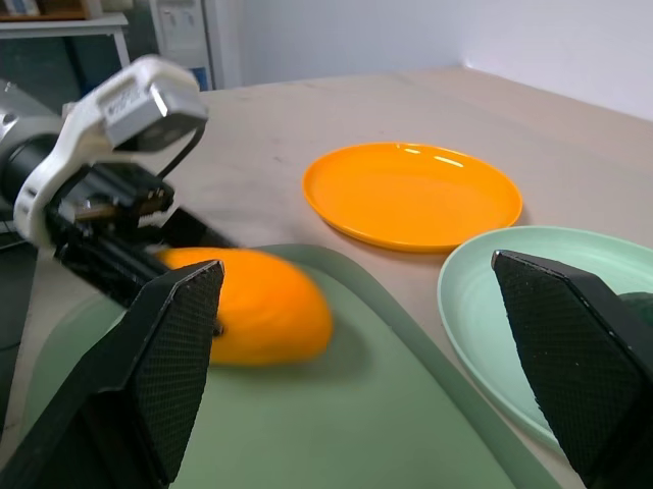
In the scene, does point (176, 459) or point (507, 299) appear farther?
point (507, 299)

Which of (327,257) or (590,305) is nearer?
(590,305)

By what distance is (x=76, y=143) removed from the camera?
0.19 m

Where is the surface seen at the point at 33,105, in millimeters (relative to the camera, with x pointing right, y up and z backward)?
(-162, 78, -224)

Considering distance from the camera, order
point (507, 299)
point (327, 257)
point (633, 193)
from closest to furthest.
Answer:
point (507, 299), point (327, 257), point (633, 193)

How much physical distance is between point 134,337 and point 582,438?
0.08m

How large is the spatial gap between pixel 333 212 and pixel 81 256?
0.20m

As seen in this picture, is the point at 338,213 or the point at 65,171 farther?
the point at 338,213

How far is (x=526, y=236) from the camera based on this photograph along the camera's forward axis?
0.976ft

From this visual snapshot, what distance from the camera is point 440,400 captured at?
19.9cm

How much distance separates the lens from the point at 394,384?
206mm

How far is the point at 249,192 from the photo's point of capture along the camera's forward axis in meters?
0.38

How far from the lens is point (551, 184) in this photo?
395 mm

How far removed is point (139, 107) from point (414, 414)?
19.4cm

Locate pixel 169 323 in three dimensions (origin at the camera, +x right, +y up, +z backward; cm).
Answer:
(-2.6, -1.4, -6.9)

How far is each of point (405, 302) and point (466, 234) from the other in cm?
9.7

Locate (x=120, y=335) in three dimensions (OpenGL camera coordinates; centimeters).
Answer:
(-3.2, -1.5, -6.4)

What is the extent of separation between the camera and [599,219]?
33.9 centimetres

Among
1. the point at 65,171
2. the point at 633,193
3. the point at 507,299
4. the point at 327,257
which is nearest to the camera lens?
the point at 507,299

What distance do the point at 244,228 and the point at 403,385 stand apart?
18.3cm

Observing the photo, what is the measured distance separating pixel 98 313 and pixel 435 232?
0.805 feet

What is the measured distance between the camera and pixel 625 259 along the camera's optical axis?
0.911ft

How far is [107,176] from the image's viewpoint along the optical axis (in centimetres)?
19.9
